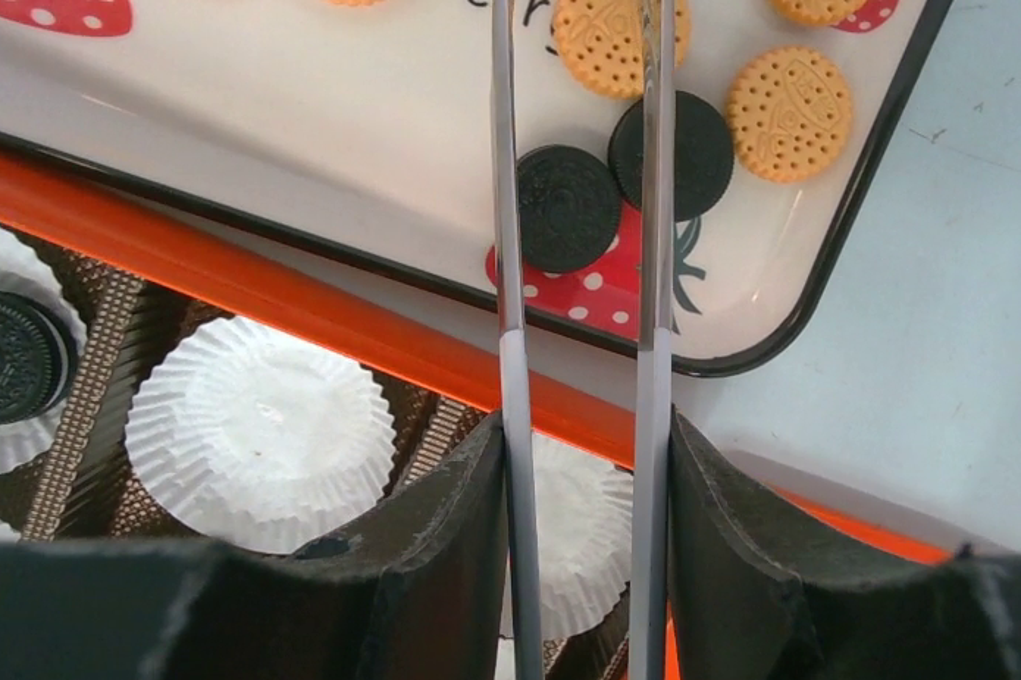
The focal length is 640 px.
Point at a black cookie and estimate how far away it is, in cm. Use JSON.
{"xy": [564, 184], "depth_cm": 22.9}
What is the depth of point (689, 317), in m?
0.260
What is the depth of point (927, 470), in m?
0.305
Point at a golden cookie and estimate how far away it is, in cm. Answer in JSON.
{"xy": [789, 102], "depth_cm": 23.3}
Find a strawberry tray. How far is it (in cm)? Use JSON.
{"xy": [335, 91], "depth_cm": 22.0}
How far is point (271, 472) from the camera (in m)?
0.249
